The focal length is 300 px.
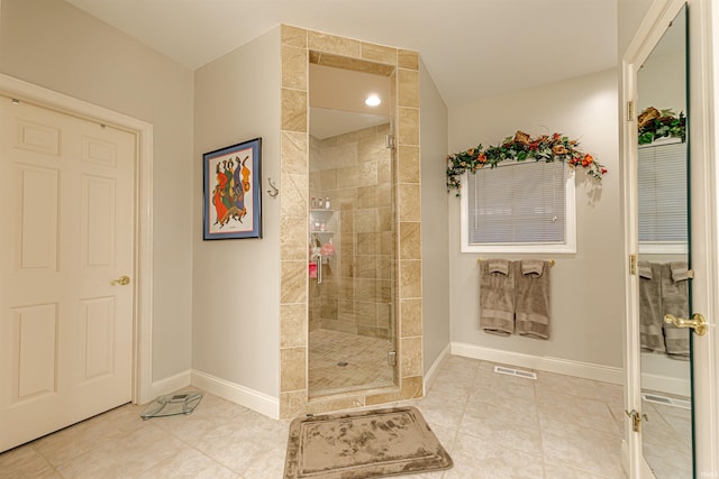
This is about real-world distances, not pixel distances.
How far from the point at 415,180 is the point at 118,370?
269 cm

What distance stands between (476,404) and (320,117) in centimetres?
298

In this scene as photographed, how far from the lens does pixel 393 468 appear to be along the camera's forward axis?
5.18 ft

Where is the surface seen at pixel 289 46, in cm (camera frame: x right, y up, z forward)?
(-50, 138, 214)

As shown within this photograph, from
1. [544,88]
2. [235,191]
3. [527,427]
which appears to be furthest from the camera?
[544,88]

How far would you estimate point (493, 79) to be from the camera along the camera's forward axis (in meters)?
2.87

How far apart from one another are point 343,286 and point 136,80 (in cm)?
276

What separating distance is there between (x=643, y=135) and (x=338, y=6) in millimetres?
1872

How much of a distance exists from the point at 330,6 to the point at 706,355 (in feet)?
8.19

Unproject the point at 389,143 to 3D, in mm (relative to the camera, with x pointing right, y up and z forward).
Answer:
(248, 806, 2504)

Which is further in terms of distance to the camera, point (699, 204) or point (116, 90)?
point (116, 90)

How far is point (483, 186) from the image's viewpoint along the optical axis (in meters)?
3.17

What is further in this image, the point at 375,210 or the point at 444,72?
the point at 375,210

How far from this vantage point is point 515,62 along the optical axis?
261 centimetres

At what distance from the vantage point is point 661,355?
1.24 meters

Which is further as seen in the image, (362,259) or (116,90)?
(362,259)

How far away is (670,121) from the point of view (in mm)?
1147

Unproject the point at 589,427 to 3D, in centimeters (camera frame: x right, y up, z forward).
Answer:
(151, -124, 197)

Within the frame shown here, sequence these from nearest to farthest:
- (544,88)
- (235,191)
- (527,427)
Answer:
(527,427), (235,191), (544,88)

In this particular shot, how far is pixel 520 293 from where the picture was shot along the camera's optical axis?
9.61 feet

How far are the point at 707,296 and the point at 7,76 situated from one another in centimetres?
334

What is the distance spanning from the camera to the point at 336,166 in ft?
11.9

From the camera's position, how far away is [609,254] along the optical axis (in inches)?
105
